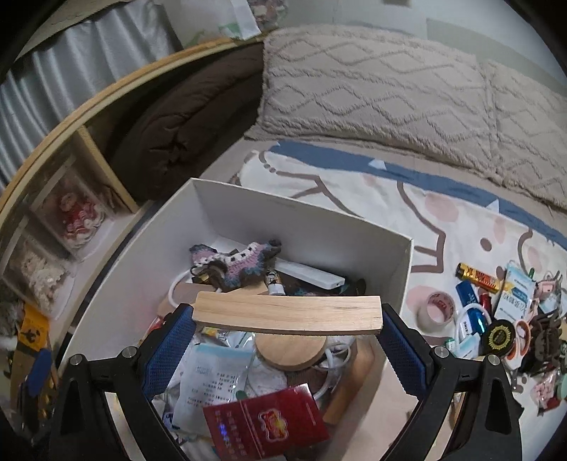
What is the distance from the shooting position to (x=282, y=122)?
0.497 metres

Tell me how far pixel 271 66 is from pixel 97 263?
0.651 meters

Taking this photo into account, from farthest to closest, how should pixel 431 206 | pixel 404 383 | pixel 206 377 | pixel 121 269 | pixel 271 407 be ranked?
pixel 431 206
pixel 121 269
pixel 206 377
pixel 271 407
pixel 404 383

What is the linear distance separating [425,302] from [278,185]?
291mm

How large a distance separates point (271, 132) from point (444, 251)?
48.6 cm

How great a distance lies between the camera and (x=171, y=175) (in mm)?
389

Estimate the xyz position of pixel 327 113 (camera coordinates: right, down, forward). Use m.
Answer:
(0.101, -0.310, 0.445)

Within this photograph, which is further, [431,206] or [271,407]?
[431,206]

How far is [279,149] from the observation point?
1.444ft

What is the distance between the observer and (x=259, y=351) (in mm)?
178

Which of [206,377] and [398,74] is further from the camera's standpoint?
[398,74]

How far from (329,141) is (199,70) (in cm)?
39.4

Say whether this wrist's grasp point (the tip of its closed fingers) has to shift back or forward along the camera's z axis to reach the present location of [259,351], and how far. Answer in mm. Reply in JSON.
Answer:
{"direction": "forward", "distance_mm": 47}

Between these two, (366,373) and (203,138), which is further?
(203,138)

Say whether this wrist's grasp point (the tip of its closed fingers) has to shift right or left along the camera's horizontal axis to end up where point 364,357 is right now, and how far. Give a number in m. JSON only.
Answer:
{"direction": "right", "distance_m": 0.059}

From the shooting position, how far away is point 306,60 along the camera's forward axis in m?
0.408

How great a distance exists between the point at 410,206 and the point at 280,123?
1.241 feet

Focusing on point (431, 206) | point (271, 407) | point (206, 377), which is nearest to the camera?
point (271, 407)

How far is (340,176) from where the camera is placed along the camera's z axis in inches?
14.03

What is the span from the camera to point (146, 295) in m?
0.230

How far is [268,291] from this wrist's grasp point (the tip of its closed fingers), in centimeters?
11.4

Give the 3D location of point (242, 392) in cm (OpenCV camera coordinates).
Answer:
(-3.8, 12.9, 15.8)

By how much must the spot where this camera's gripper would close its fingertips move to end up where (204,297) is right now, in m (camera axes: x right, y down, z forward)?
(-0.043, -0.009, -0.022)

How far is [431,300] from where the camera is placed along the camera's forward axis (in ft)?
0.702

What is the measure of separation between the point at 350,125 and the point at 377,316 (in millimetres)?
475

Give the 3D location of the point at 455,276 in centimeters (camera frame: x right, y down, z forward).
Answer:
(23.6, 4.4, 23.4)

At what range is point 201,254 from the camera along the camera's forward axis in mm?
269
